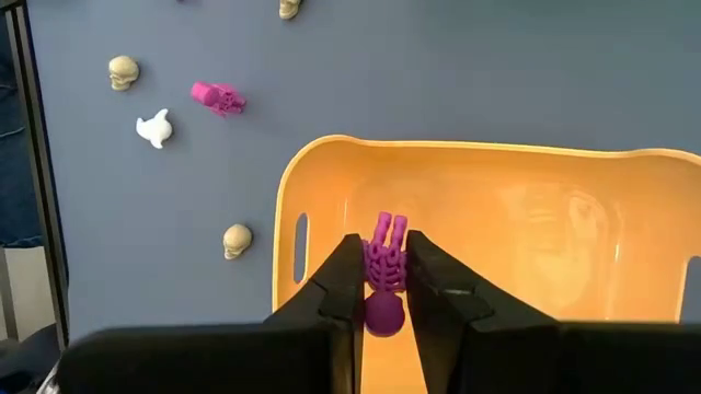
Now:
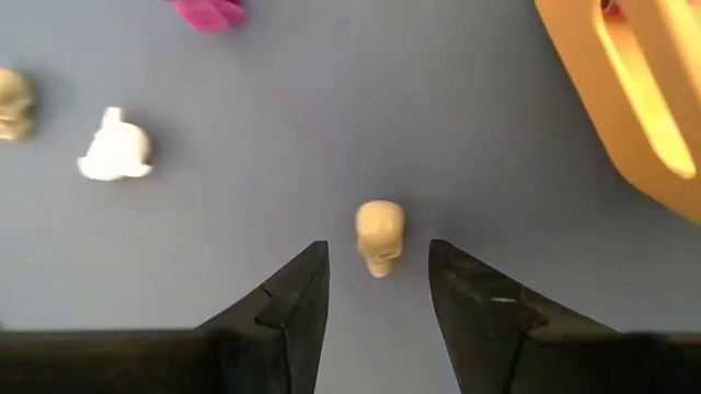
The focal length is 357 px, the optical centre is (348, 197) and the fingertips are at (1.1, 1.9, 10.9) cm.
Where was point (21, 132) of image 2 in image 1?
[121, 89]
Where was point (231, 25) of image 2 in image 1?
[233, 113]
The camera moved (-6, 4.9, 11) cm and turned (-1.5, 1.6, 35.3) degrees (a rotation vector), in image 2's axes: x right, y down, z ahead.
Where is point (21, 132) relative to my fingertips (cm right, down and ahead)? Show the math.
Same point in image 1: (121, 89)
Lens distortion: small
With the camera's turn undone = (121, 89) rotated by (1.5, -1.6, -35.3) degrees = (82, 235)
Shift in y = 235 − 132 = 103 px
Pixels from centre = 235 − 197 = 38 px
Depth = (focal length × move down − pixels from centre × move ahead) / shift = (357 × 4.9 − 38 × 11) / 103 = (1749.3 − 418) / 103 = 1331.3 / 103 = 12.9 cm
Right of the camera ≈ -12.0 cm
Down from the camera ≈ -2.3 cm
From the fingertips = (right, down, depth) − fingertips = (-12.0, -2.3, 12.9) − (1.1, 1.9, 10.9) = (-13.1, -4.2, 2.0) cm
Between the fingers? no
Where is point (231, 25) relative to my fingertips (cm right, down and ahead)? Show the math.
Same point in image 1: (233, 113)
Lens distortion: small
With the camera's turn undone = (233, 113) rotated by (1.5, -1.6, -35.3) degrees = (191, 189)
Shift in y = 189 − 25 = 164 px
Pixels from centre = 189 − 197 = -8 px
Depth = (focal length × move down − pixels from centre × move ahead) / shift = (357 × 4.9 − (-8) × 11) / 164 = (1749.3 − (-88)) / 164 = 1837.3 / 164 = 11.2 cm
Right of the camera = (x − centre x) × depth / focal length = (231 − 348) × 11.2 / 357 = -3.7 cm
Down from the camera = (y − centre y) × depth / focal length = (25 − 197) × 11.2 / 357 = -5.4 cm
From the fingertips = (right, down, depth) − fingertips = (-3.7, -5.4, 11.2) − (1.1, 1.9, 10.9) = (-4.8, -7.3, 0.3) cm
Between the fingers? no
